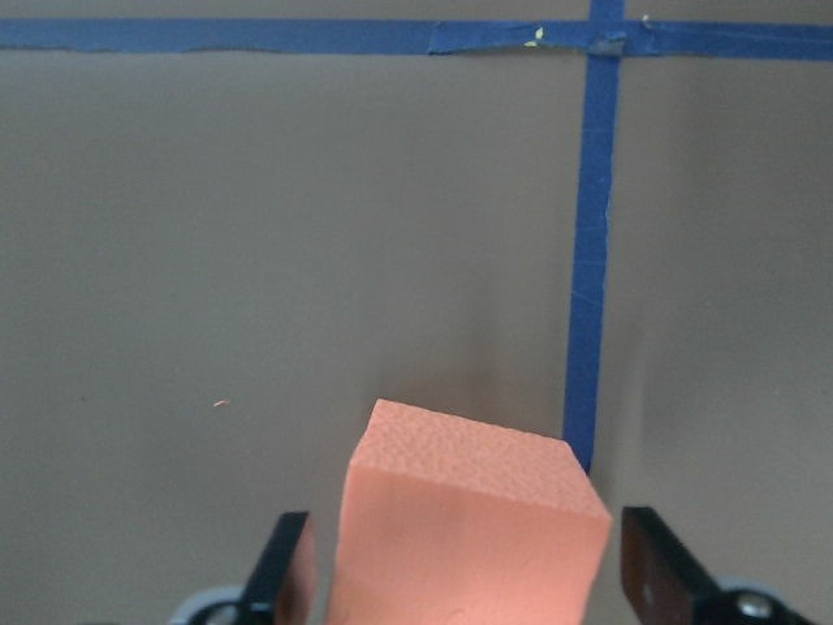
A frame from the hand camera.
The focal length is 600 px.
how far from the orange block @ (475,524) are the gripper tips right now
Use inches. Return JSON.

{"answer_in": 1.4}

